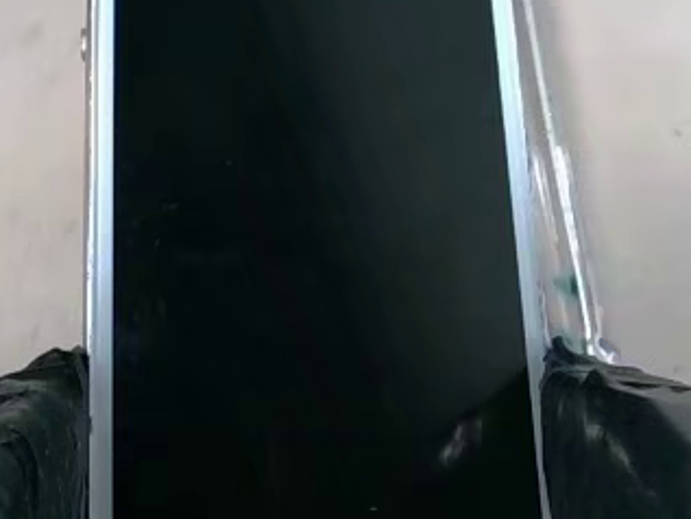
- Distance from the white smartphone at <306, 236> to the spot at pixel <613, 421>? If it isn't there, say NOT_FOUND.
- 41 mm
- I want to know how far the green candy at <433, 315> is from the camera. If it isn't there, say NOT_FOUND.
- NOT_FOUND
